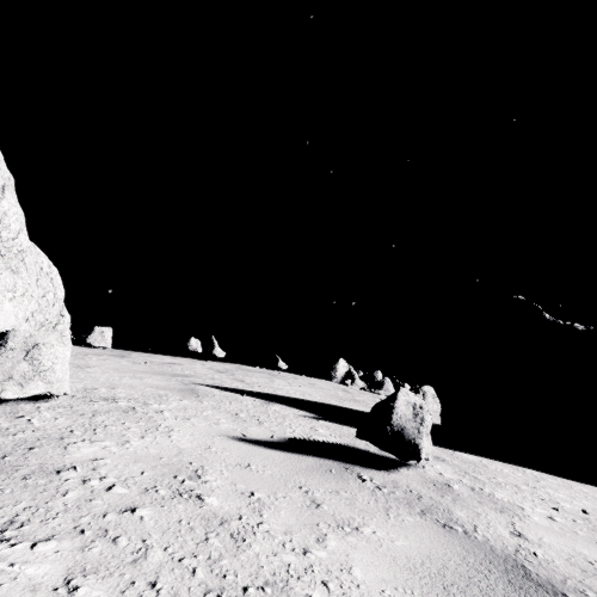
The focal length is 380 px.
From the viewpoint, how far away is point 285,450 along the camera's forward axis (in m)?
3.10

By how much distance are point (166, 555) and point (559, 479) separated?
482cm

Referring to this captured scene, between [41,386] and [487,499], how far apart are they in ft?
11.6

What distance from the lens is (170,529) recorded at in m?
1.58

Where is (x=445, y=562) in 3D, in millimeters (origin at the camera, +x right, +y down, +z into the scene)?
(684, 1227, 1661)

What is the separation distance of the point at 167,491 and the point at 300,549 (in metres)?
0.76

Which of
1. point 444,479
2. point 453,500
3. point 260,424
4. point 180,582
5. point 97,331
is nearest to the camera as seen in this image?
point 180,582

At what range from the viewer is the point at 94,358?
714 centimetres

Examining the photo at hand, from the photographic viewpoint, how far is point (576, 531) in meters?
2.37

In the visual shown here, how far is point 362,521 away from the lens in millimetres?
1981

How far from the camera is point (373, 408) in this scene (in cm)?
322

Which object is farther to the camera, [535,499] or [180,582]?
[535,499]

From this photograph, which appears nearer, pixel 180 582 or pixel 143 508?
pixel 180 582

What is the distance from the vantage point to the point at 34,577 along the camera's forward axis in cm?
118

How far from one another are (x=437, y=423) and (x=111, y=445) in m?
7.46

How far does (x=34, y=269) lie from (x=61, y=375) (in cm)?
220

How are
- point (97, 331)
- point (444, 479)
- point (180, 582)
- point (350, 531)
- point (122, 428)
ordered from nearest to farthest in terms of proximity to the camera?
point (180, 582), point (350, 531), point (122, 428), point (444, 479), point (97, 331)

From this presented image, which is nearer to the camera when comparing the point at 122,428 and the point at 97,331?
the point at 122,428

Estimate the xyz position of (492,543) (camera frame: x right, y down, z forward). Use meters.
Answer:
(1.07, 1.36, 1.96)

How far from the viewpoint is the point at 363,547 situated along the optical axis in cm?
170

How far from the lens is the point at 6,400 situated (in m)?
3.12

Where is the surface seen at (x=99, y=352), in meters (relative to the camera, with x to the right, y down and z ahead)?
(-4.32, 1.25, 8.70)

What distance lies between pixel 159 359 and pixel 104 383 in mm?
5054
